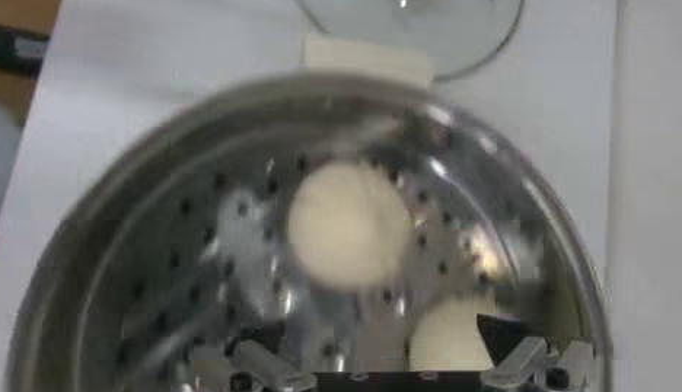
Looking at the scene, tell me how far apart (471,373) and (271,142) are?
7.75 inches

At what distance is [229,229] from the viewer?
29.5 cm

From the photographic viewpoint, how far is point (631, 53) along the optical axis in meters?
0.572

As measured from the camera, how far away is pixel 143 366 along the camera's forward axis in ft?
0.885

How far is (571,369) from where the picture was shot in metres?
0.154

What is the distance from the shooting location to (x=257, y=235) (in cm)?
29.9

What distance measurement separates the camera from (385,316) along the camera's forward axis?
0.305m

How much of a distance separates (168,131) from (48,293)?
0.088m

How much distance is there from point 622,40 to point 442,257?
1.473 ft

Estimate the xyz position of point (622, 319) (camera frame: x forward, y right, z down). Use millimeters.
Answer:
(500, 306, 134)

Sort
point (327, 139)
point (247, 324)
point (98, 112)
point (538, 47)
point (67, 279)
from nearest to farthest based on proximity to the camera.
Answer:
point (67, 279)
point (247, 324)
point (327, 139)
point (98, 112)
point (538, 47)

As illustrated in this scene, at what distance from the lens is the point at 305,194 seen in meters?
0.285

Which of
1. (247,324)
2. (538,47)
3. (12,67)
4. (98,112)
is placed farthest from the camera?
(12,67)

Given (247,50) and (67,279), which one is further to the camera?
(247,50)

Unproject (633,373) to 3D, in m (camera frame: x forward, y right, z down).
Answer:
(0.489, 0.313, 0.190)

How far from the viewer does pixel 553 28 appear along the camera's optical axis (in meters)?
0.566

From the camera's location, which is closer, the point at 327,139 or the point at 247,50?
the point at 327,139

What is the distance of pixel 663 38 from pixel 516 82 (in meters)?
0.201

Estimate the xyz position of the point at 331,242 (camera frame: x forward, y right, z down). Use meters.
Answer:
(0.276, -0.005, 0.027)

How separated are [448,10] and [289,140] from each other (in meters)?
0.317

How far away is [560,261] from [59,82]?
43.6 cm

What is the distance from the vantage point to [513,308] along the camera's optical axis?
30.5 cm

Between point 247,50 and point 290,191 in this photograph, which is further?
point 247,50
